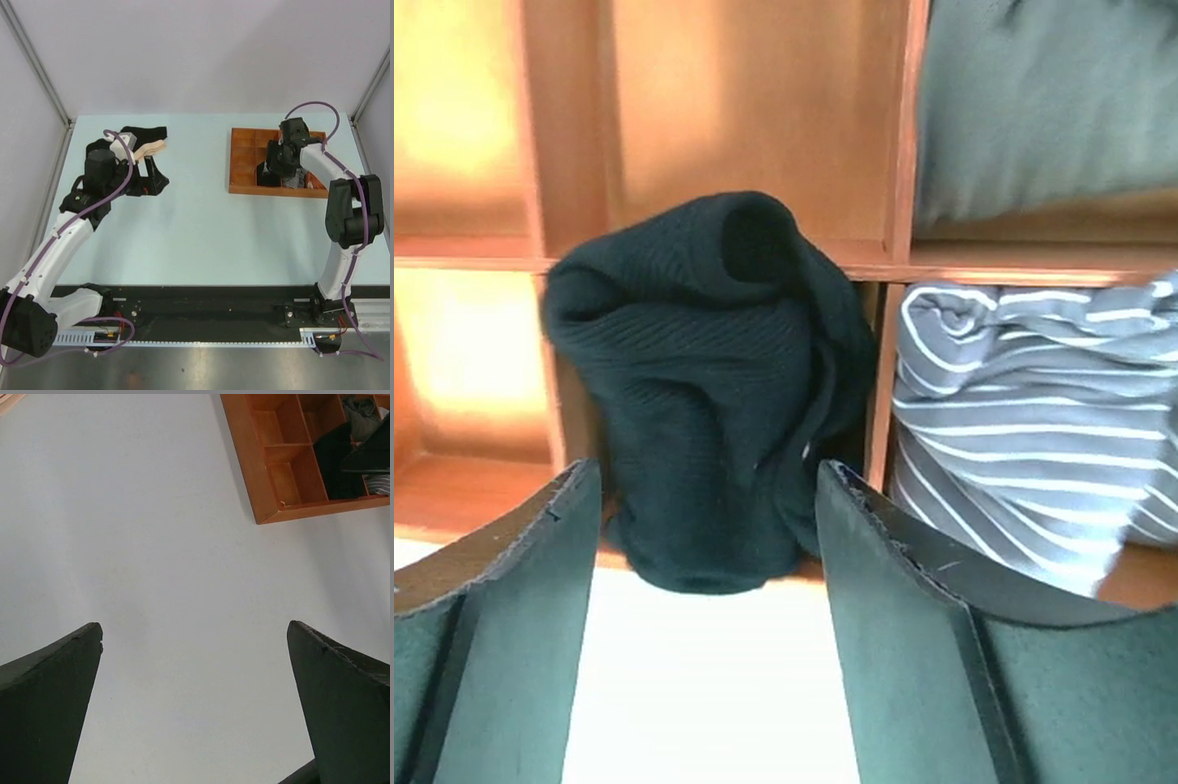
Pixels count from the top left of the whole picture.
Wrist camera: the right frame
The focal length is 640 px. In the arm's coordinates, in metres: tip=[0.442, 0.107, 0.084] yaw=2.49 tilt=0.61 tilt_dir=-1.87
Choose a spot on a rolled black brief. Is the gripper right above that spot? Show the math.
Rolled black brief: at (707, 393)
Going straight down, the gripper lands at: (710, 447)
Error right in the picture ≈ -0.001 m
Error up in the picture ≈ 0.014 m
Picture right, in the arm's axes = (cos(yaw), sin(yaw)) = (cos(2.49), sin(2.49)) = (-0.795, 0.606)
Picture up, in the arm's axes = (-sin(yaw), cos(yaw)) = (-0.606, -0.795)
Move = error right × picture right + error up × picture up = -0.001 × (-0.795, 0.606) + 0.014 × (-0.606, -0.795) = (-0.008, -0.012) m
Goal = tip + move = (0.442, 0.107) + (-0.008, -0.012) = (0.434, 0.095) m
Distance to move = √((-0.008)² + (-0.012)²) = 0.014 m
Lined up (within 0.02 m)? 0.014 < 0.02, so yes
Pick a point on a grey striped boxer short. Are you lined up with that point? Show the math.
Grey striped boxer short: at (1066, 425)
Going straight down, the gripper lands at: (710, 447)
Error right in the picture ≈ 0.080 m
Error up in the picture ≈ 0.011 m
Picture right, in the arm's axes = (cos(yaw), sin(yaw)) = (cos(2.49), sin(2.49)) = (-0.795, 0.606)
Picture up, in the arm's axes = (-sin(yaw), cos(yaw)) = (-0.606, -0.795)
Move = error right × picture right + error up × picture up = 0.080 × (-0.795, 0.606) + 0.011 × (-0.606, -0.795) = (-0.070, 0.040) m
Goal = tip + move = (0.442, 0.107) + (-0.070, 0.040) = (0.372, 0.147) m
Distance to move = √((-0.070)² + 0.040²) = 0.081 m
Lined up (within 0.02 m)? 0.081 ≥ 0.02, so no
